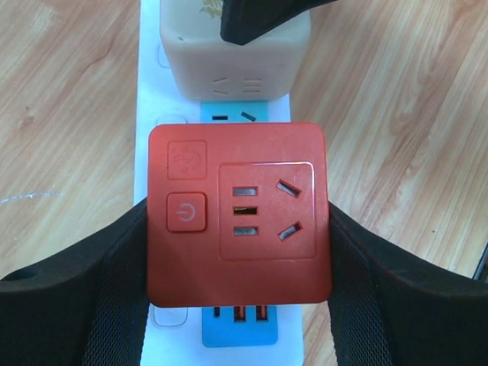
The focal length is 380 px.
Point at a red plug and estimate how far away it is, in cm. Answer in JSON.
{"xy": [238, 244], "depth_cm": 12.0}
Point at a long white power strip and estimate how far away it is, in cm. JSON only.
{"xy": [173, 346], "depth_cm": 16.7}
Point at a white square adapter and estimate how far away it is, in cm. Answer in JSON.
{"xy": [225, 70], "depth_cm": 15.1}
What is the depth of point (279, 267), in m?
0.120
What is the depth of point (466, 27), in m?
0.244
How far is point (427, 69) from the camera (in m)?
0.236
